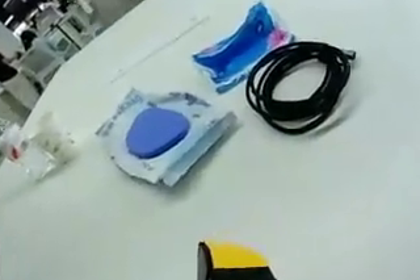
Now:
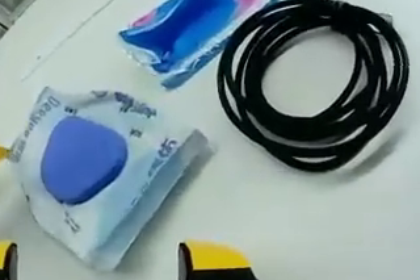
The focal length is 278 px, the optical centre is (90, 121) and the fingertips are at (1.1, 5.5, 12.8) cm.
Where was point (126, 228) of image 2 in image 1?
[186, 160]
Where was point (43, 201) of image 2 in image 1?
[127, 158]
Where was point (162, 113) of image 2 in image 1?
[214, 105]
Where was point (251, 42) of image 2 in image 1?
[269, 67]
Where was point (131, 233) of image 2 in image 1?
[188, 163]
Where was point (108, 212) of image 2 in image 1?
[173, 157]
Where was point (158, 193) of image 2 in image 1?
[205, 144]
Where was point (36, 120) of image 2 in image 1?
[123, 109]
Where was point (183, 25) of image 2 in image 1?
[233, 55]
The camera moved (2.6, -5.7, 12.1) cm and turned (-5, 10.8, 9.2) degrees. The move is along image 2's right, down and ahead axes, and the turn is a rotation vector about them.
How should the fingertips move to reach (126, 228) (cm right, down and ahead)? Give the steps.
Match in image 1: (186, 160)
Lens distortion: small
Corrected for the turn = (186, 160) rotated by (5, -10.8, -9.2) degrees = (133, 123)
Disparity in y = 123 - 228 = -105 px
Pixels from centre = 123 - 121 = 2 px
Depth = (focal length · move down - pixels from centre · move ahead) / disparity = (278 · (-5.7) - 2 · 12.1) / (-105) = (-1584.6 - 24.2) / (-105) = -1608.8 / (-105) = 15.3 cm
Right of the camera ≈ 2.1 cm
Down from the camera ≈ 6.2 cm
Offset = (right, down, depth) - fingertips = (2.1, 6.2, 15.3) - (1.1, 5.5, 12.8) = (1.0, 0.7, 2.5) cm
Between the fingers? no
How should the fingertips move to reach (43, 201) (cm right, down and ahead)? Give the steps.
Match in image 1: (127, 158)
Lens distortion: small
Corrected for the turn = (127, 158) rotated by (5, -10.8, -9.2) degrees = (78, 131)
Disparity in y = 131 - 201 = -70 px
Pixels from centre = 131 - 121 = 10 px
Depth = (focal length · move down - pixels from centre · move ahead) / disparity = (278 · (-5.7) - 10 · 12.1) / (-70) = (-1584.6 - 121) / (-70) = -1705.6 / (-70) = 24.4 cm
Right of the camera ≈ -4.2 cm
Down from the camera ≈ 7.3 cm
Offset = (right, down, depth) - fingertips = (-4.2, 7.3, 24.4) - (1.1, 5.5, 12.8) = (-5.3, 1.8, 11.6) cm
Between the fingers? no
